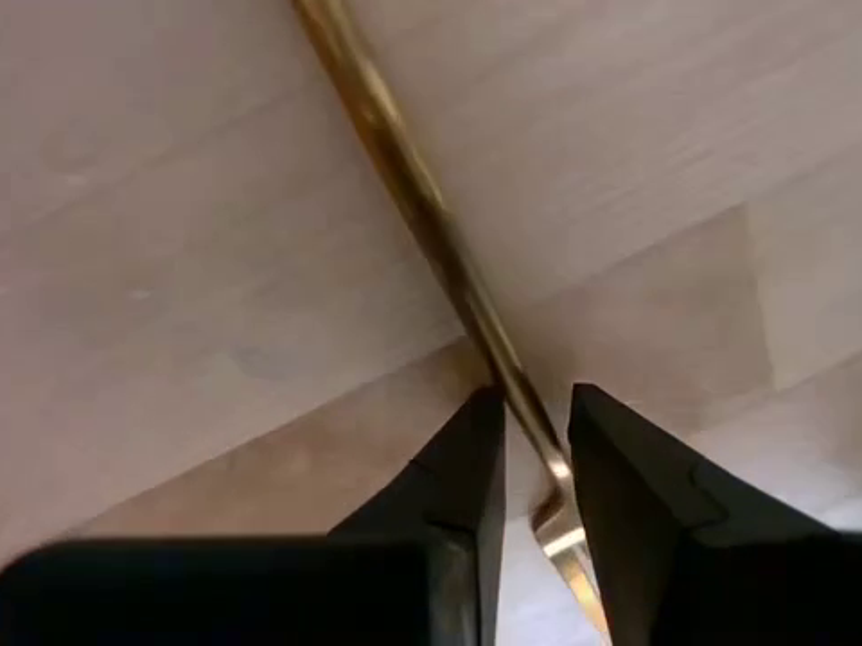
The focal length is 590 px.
(1) how far left right up down to get on the gold fork seen at 417,226
Reply in plain English.
Solution: It needs 2 centimeters left and 4 centimeters up.
(2) Where along the depth axis is the gold fork seen at 417,226, counting from the camera? Reply in plain English.
Solution: 9 centimeters, roughly.
